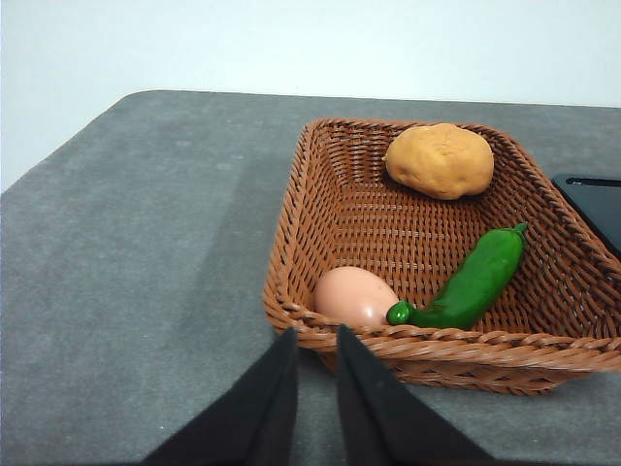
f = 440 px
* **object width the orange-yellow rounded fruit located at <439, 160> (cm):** 9.1
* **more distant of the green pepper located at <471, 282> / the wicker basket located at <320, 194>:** wicker basket
